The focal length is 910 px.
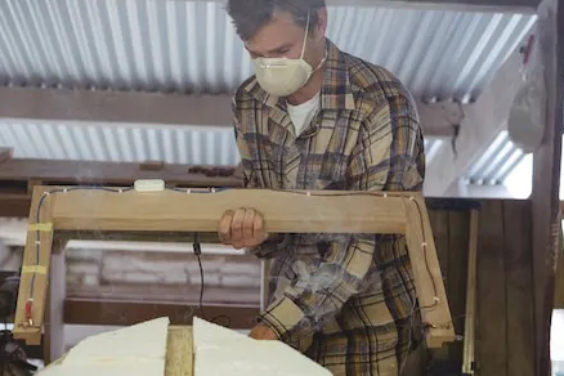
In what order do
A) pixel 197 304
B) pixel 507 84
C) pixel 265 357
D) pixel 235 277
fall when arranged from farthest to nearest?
pixel 507 84, pixel 235 277, pixel 197 304, pixel 265 357

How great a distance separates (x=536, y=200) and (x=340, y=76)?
4.99 ft

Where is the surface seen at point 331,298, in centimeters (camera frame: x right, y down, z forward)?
(10, 21, 177)

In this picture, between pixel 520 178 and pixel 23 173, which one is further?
pixel 520 178

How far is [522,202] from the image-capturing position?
3.21 meters

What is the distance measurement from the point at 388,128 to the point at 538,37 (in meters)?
1.41

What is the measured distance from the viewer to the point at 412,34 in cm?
313

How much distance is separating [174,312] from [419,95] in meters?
1.64

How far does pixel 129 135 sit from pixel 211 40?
74 cm

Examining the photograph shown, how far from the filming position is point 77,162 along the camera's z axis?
3.16 metres

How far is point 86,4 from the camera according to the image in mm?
3110

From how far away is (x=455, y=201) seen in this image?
3134 millimetres

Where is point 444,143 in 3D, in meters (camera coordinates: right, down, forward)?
(0.65, -0.18, 3.60)

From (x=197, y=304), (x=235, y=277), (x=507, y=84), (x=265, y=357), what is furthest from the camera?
(x=507, y=84)

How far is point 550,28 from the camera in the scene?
294 centimetres

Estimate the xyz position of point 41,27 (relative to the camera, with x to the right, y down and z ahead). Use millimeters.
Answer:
(-844, -563, 3204)

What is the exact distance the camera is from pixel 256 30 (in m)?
1.77

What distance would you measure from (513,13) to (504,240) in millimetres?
791

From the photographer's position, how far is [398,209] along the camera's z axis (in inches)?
66.1

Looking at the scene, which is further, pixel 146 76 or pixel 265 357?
pixel 146 76

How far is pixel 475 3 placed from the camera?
298 centimetres

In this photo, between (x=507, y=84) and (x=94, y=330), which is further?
(x=507, y=84)

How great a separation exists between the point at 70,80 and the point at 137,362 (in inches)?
86.3
